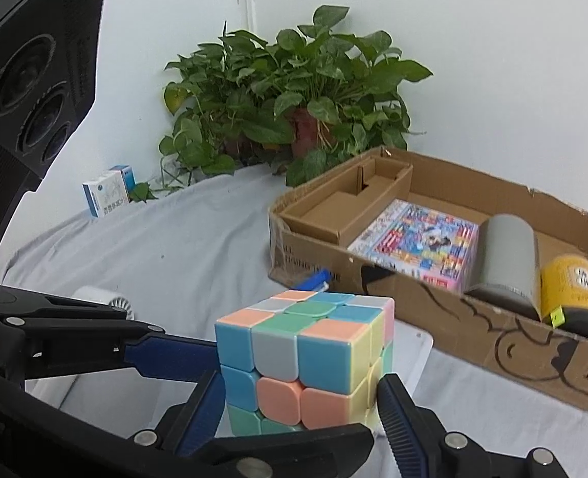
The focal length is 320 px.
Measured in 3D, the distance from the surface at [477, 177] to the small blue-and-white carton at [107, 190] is 27.2 inches.
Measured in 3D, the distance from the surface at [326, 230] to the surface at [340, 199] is 4.8 inches.
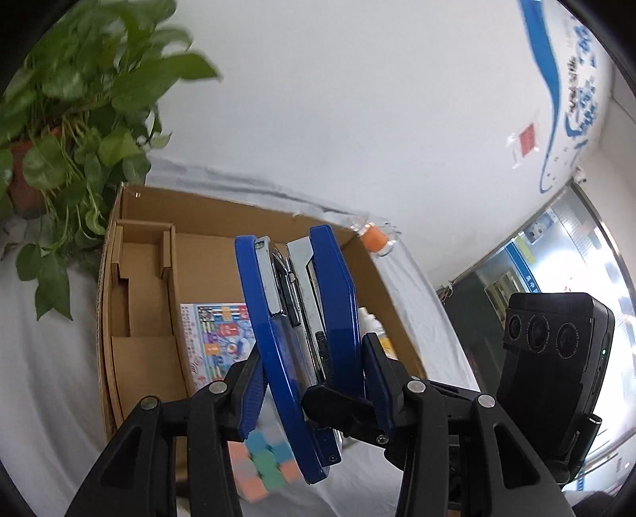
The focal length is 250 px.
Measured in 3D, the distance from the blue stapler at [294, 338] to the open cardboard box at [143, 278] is 8.8 inches.
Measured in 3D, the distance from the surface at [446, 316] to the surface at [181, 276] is 31.5 inches.
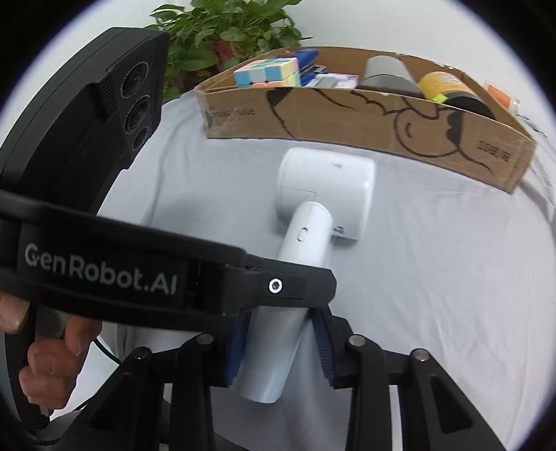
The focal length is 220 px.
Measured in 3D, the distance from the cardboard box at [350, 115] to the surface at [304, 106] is 1.9 inches.
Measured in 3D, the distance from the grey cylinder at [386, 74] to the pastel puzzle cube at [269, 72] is 4.5 inches.
